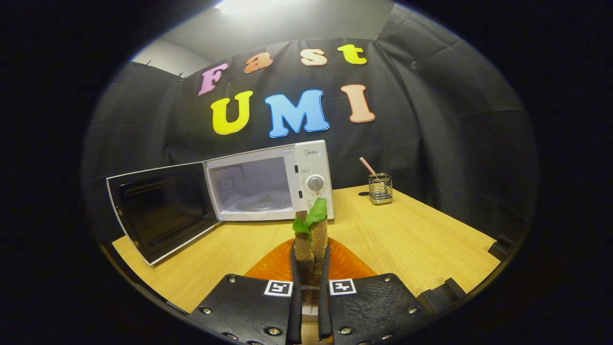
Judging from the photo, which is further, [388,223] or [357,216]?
[357,216]

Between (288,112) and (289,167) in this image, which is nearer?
(289,167)

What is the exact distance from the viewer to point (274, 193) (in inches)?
21.09

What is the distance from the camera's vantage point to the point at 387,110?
72.9 cm

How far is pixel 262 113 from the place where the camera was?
0.800 meters

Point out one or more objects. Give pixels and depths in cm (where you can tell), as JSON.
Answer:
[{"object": "striped straw", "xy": [368, 166], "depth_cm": 55.7}, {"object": "white microwave", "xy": [273, 182]}, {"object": "glass turntable", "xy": [261, 202]}, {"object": "control dial", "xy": [315, 183], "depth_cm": 38.8}, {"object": "wooden table", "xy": [407, 239], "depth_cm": 26.3}, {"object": "orange plate", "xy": [352, 265], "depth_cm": 8.3}]

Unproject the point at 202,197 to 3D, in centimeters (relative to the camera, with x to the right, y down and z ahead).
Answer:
(-35.1, 6.9, 41.9)

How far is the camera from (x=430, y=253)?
0.194 metres

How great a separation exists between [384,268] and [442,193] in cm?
59.3

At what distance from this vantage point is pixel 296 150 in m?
0.381

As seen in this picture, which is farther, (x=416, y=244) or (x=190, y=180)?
(x=190, y=180)

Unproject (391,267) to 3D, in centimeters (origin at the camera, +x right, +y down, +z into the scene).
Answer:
(13.4, 17.0, 19.5)

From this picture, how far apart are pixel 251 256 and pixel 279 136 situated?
70.2 cm

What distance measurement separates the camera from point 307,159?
38.3cm

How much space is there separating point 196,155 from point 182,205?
70.4cm

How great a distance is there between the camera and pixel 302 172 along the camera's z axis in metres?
0.391

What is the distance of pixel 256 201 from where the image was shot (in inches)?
21.70

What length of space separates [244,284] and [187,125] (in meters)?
1.265
